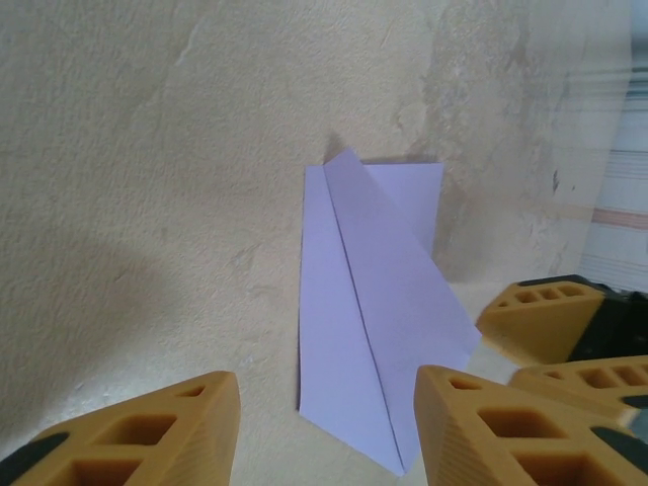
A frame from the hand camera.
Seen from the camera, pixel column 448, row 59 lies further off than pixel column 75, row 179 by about 10.5 centimetres.
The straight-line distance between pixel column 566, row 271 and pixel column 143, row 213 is 63.5 centimetres.
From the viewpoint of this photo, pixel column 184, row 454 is 6.1 centimetres away.
